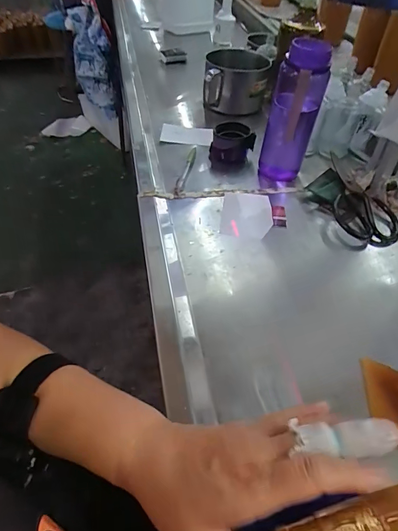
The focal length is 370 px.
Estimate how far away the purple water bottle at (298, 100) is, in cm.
54.8
